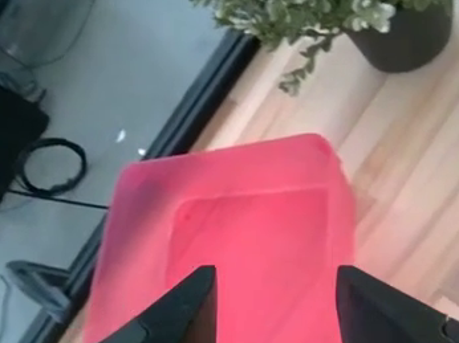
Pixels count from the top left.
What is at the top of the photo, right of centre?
A leafy plant in a dark pot.

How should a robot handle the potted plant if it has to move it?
Grip the pot, not the leaves, and keep it upright.

The pink tray at [236, 236], left or right of the fingertips, and how much? Report lengths in centimeters.
1.3 centimeters to the left

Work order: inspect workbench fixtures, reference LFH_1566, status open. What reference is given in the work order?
The work order's reference is LFH_1566.

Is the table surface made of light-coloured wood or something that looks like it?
Yes, it looks like light wood.

